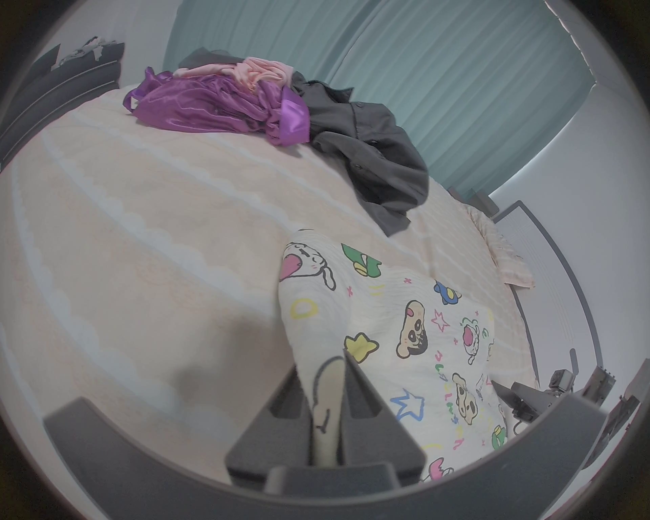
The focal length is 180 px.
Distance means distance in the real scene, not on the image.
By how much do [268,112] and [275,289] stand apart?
22.9 cm

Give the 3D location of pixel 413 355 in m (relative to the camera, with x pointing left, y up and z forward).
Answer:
(-0.060, -0.065, 0.102)

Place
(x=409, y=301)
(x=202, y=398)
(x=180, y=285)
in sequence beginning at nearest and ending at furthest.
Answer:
(x=202, y=398) < (x=180, y=285) < (x=409, y=301)

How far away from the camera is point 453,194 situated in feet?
4.430

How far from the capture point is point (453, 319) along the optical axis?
0.144m

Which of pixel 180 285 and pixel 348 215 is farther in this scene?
pixel 348 215

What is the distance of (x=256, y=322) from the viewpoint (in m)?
0.101

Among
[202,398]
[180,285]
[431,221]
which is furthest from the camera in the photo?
[431,221]

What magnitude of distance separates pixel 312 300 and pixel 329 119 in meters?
0.258

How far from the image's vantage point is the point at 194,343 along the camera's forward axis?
0.252 ft

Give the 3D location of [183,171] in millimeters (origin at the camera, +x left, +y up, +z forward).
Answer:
(132, 83, 126)

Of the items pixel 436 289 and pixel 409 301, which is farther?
pixel 436 289

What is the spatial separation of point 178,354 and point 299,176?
0.694 feet

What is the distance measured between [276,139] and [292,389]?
0.270m

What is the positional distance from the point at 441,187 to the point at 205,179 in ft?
4.418

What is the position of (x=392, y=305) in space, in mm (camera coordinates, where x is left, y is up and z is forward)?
(-49, -33, 120)

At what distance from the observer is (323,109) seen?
0.206 metres

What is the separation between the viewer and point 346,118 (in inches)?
8.30

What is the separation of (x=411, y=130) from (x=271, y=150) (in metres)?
1.380

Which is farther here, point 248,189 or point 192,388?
point 248,189

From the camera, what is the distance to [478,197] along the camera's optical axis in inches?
49.76

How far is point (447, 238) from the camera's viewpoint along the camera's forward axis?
39.9 centimetres

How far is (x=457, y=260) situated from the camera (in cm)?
36.2
